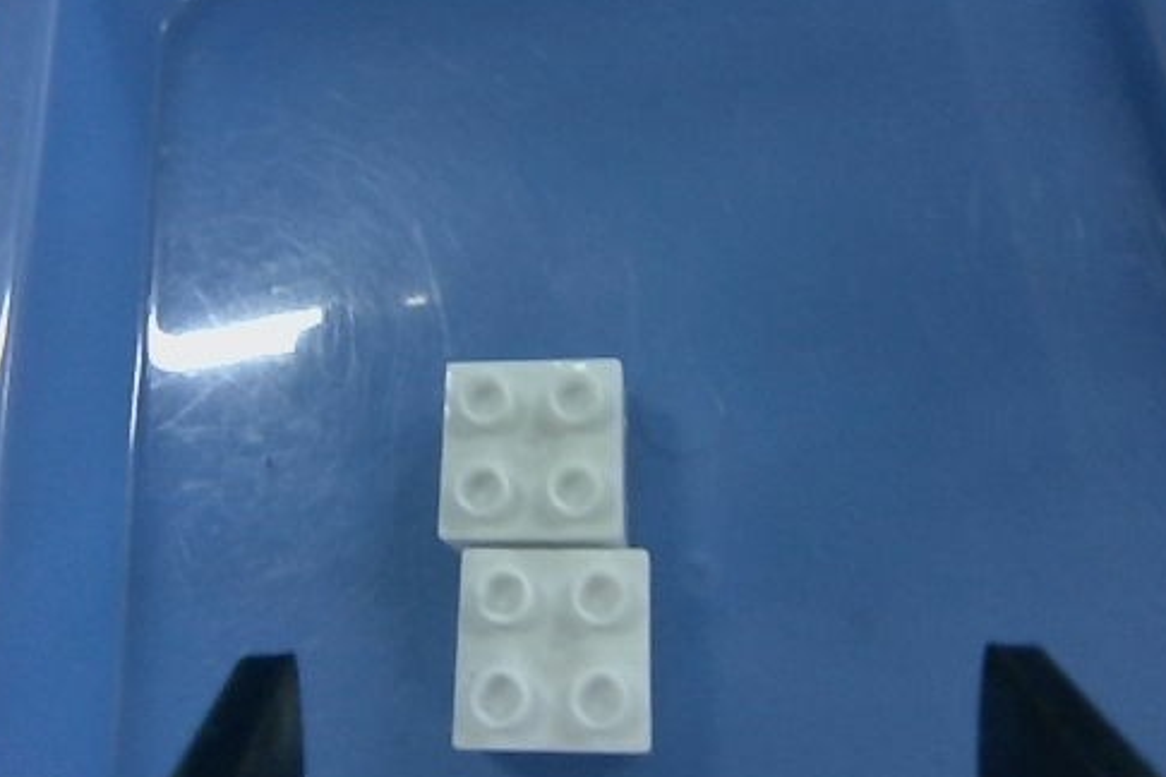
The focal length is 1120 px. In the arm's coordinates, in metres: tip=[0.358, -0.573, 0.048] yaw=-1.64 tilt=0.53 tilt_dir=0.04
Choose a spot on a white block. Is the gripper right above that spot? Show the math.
White block: at (550, 617)
Spot straight below the gripper: (635, 687)
Error right in the image ≈ -0.014 m
Error up in the image ≈ 0.011 m
Image right, in the arm's axes = (cos(yaw), sin(yaw)) = (cos(-1.64), sin(-1.64)) = (-0.069, -0.998)
Image up, in the arm's axes = (-sin(yaw), cos(yaw)) = (0.998, -0.069)
Move = error right · image right + error up · image up = -0.014 · (-0.069, -0.998) + 0.011 · (0.998, -0.069) = (0.012, 0.013) m
Goal = tip + move = (0.358, -0.573) + (0.012, 0.013) = (0.370, -0.560) m
Length of the move = √(0.012² + 0.013²) = 0.018 m
Lined up (within 0.02 m)? 0.018 < 0.02, so yes
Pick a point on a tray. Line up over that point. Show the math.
Tray: at (848, 82)
Spot straight below the gripper: (635, 687)
Error right in the image ≈ 0.051 m
Error up in the image ≈ 0.121 m
Image right, in the arm's axes = (cos(yaw), sin(yaw)) = (cos(-1.64), sin(-1.64)) = (-0.069, -0.998)
Image up, in the arm's axes = (-sin(yaw), cos(yaw)) = (0.998, -0.069)
Move = error right · image right + error up · image up = 0.051 · (-0.069, -0.998) + 0.121 · (0.998, -0.069) = (0.117, -0.059) m
Goal = tip + move = (0.358, -0.573) + (0.117, -0.059) = (0.475, -0.632) m
Length of the move = √(0.117² + (-0.059)²) = 0.131 m
Lined up before the move (within 0.02 m)? 0.131 ≥ 0.02, so no
